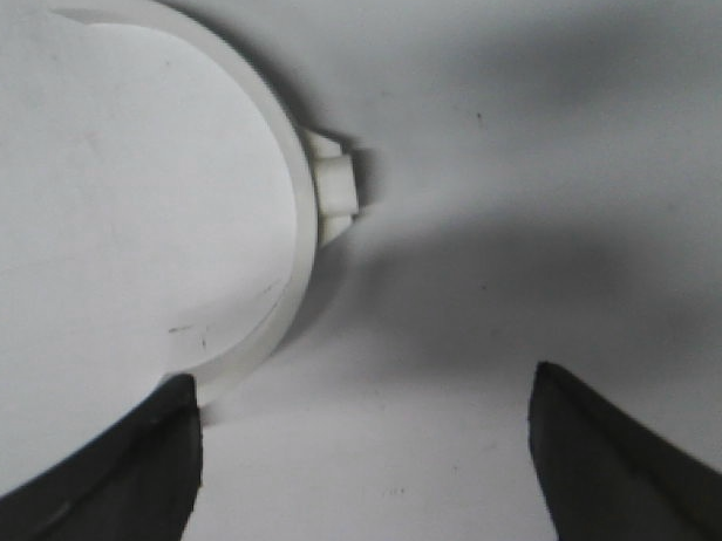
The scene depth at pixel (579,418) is 9.3 centimetres.
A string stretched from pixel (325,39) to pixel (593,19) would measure 8.2 centimetres.
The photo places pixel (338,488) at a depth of 20.7 centimetres.
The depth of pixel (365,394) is 20.0 centimetres.
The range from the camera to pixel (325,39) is 17.4 centimetres.
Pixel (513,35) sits 17.5 centimetres from the camera.
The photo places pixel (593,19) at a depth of 17.5 centimetres.
